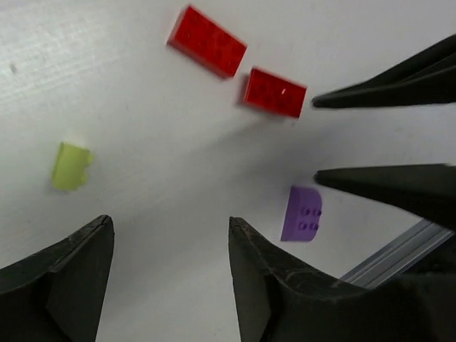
1. In pixel coordinates with the origin at the top-left and y increasing downward, which has the smaller y value: the long red brick at <207, 41> or the lime brick at <72, 166>?
The long red brick
2. In which direction, leftward or rightward from the camera, would a sideways sweep of the lime brick at <72, 166> bring it into contact with the long red brick at <207, 41>?
Rightward
3. Is a leftward sweep from the image centre the one that risks meeting the lime brick at <72, 166>?
Yes
4. Scanning this photo from top to bottom, which do you reach first, the long red brick at <207, 41> or the purple brick at <302, 213>?
The long red brick
5. If the gripper and the purple brick at <302, 213> were listed in the camera's left-to-right order, would the purple brick at <302, 213> come first?
No
6. Suppose the robot spins its wrist half a turn around the camera's viewing axis. Would the purple brick at <302, 213> then appear left or right of the long red brick at <207, 41>?
Left
